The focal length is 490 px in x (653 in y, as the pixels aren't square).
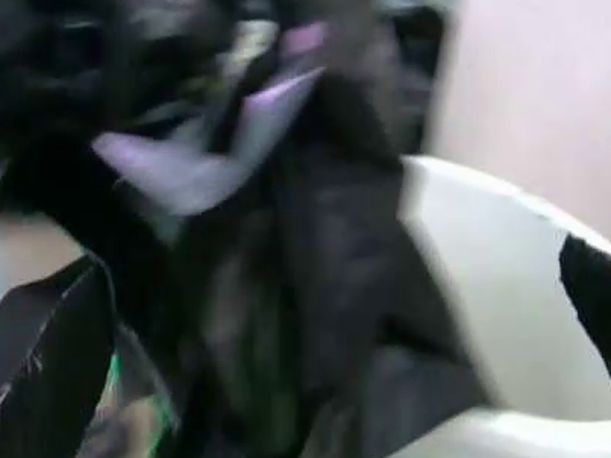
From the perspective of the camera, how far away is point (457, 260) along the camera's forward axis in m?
0.329

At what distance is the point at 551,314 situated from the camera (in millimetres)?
284

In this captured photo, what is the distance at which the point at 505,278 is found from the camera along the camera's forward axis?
30.8 cm

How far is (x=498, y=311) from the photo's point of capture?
30.8 centimetres

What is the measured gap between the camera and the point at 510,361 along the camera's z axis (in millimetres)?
299

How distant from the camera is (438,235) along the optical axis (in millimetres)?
332

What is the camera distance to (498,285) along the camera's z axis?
0.311 metres

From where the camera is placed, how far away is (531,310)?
0.294 metres
